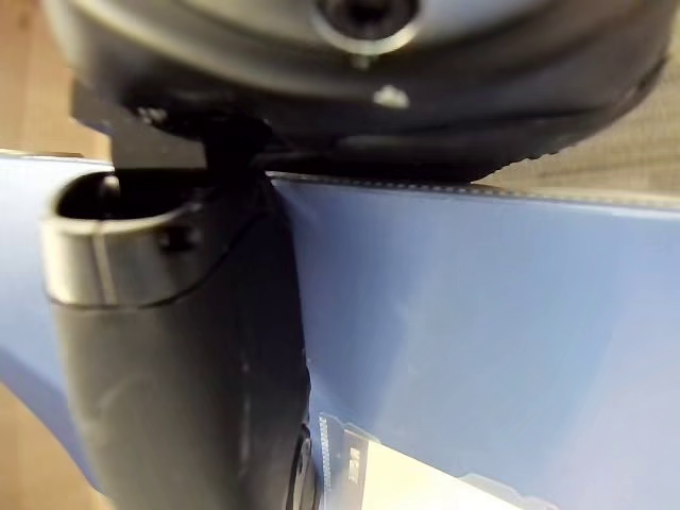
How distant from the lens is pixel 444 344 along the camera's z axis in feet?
0.245

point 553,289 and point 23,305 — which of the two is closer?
point 553,289

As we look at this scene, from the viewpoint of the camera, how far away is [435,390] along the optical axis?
8.0 centimetres

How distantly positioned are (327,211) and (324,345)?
0.037 metres

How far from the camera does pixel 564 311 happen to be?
0.207ft

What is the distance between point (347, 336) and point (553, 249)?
0.163ft

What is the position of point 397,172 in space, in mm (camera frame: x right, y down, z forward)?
(11, -19, 70)

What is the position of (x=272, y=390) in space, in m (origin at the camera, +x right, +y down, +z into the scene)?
(-0.017, 0.029, 0.072)

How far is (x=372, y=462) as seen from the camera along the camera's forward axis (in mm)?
96

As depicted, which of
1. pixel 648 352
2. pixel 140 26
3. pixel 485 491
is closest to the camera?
pixel 140 26

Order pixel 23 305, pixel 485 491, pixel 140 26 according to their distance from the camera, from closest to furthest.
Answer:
pixel 140 26, pixel 485 491, pixel 23 305

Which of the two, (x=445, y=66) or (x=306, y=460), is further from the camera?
(x=306, y=460)

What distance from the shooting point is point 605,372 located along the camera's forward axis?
0.213 feet

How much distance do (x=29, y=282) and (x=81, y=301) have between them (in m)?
0.103

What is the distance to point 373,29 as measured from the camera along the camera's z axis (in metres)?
0.040

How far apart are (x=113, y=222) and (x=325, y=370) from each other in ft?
0.209

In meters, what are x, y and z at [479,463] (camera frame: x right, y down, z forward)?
(0.034, 0.053, 0.084)

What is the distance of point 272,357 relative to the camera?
0.232 ft

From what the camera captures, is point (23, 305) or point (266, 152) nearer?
point (266, 152)

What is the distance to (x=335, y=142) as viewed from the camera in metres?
0.060

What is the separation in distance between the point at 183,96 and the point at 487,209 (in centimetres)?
5.5

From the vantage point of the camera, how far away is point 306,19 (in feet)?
0.126
